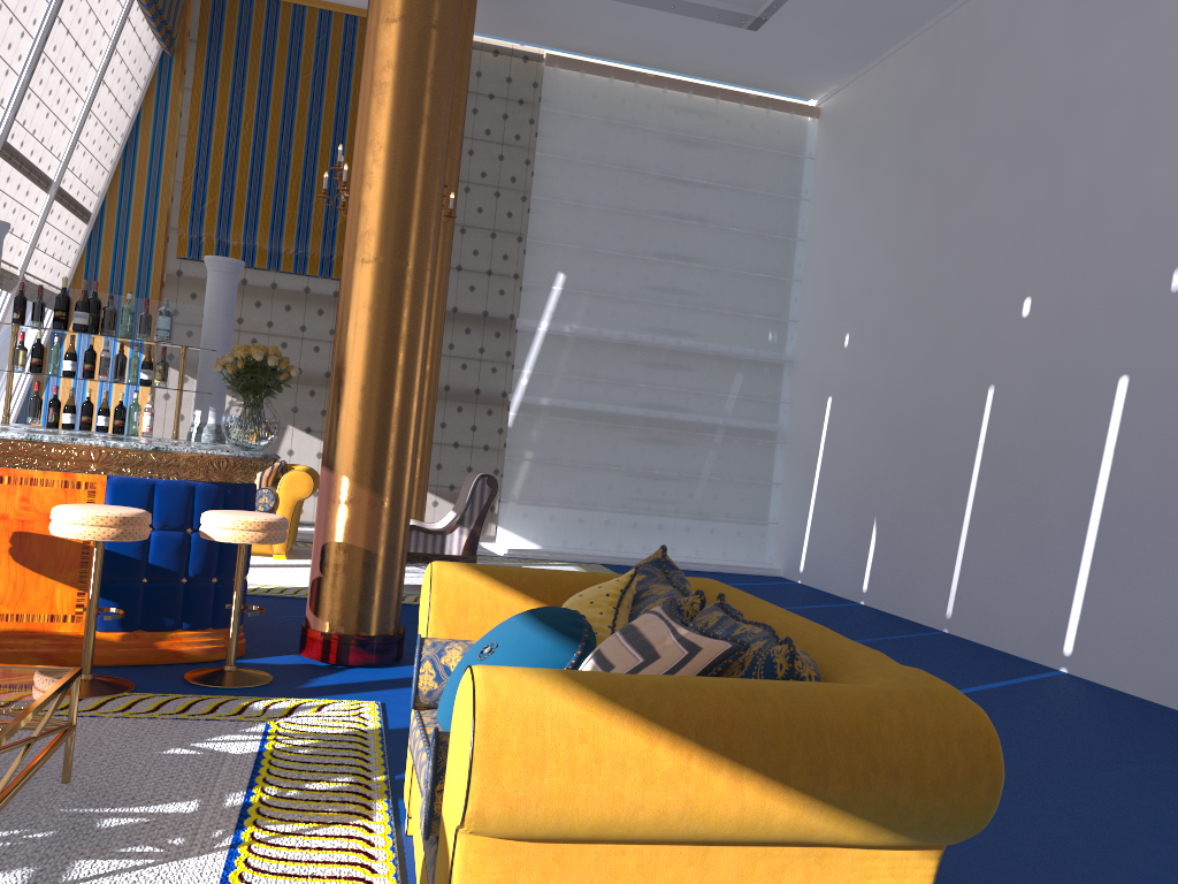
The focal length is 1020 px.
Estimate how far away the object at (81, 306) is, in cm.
581.4
